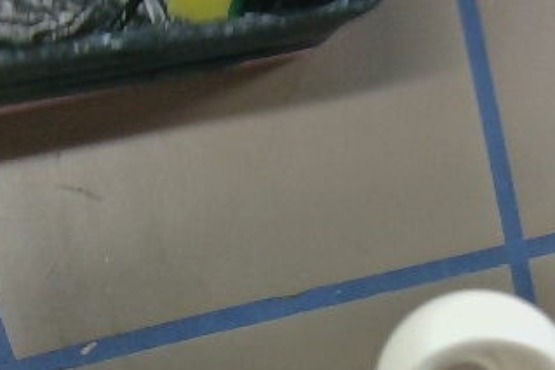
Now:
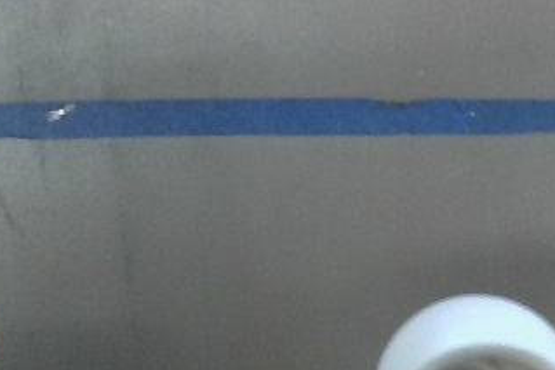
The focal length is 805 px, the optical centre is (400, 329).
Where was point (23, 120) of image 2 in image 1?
[66, 358]
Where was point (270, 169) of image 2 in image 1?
[223, 352]
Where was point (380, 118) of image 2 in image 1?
[283, 308]
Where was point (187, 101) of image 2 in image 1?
[165, 324]
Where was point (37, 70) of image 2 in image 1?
[69, 327]
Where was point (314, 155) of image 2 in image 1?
[248, 338]
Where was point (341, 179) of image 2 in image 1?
[268, 348]
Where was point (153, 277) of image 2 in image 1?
out of view
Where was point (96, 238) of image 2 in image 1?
out of view
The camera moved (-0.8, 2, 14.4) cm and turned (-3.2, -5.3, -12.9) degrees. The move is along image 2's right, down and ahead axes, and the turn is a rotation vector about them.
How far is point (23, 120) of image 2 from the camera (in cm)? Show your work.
Same point in image 1: (66, 358)
Lens distortion: small
Without the rotation = (66, 358) rotated by (3.2, 5.3, 12.9) degrees = (156, 248)
Disparity in x = 156 - 23 = 133 px
Pixels from centre = 156 - 400 = -244 px
Depth = (focal length * move right - pixels from centre * move ahead) / disparity = (805 * (-0.8) - (-244) * 14.4) / 133 = (-644 - (-3513.6)) / 133 = 2869.6 / 133 = 21.6 cm
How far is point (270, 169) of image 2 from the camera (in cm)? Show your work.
Same point in image 1: (223, 352)
Lens distortion: small
Without the rotation = (223, 352) rotated by (3.2, 5.3, 12.9) degrees = (303, 276)
Disparity in y = 276 - 169 = 107 px
Pixels from centre = 276 - 329 = -53 px
Depth = (focal length * move down - pixels from centre * move ahead) / disparity = (805 * 2 - (-53) * 14.4) / 107 = (1610 - (-763.2)) / 107 = 2373.2 / 107 = 22.2 cm
